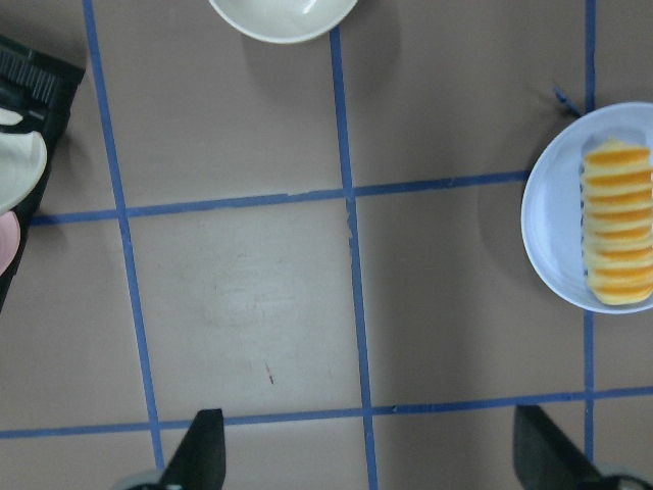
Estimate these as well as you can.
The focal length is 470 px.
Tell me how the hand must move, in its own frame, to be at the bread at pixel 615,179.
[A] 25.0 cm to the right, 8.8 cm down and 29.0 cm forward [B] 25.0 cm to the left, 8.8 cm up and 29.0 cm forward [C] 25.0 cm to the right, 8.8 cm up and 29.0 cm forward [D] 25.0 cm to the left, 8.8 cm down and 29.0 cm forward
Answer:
C
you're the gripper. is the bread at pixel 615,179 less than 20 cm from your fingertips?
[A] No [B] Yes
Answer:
A
